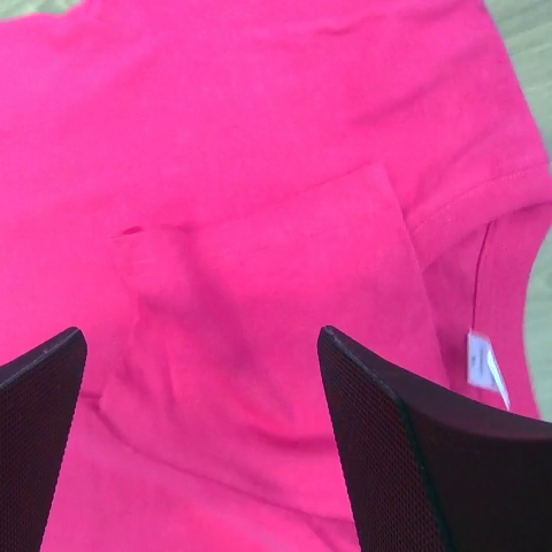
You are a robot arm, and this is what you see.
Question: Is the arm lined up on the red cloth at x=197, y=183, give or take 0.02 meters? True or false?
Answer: false

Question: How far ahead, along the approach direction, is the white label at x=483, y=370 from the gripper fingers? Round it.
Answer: Approx. 0.03 meters.

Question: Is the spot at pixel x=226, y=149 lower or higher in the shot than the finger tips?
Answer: In the shot, the spot at pixel x=226, y=149 appears higher than the finger tips.

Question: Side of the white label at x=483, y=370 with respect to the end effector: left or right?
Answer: Right.

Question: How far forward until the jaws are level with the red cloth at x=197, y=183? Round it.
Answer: About 0.13 meters along the axis.

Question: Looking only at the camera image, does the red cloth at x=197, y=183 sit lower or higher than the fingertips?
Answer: In the camera image, the red cloth at x=197, y=183 appears higher than the fingertips.

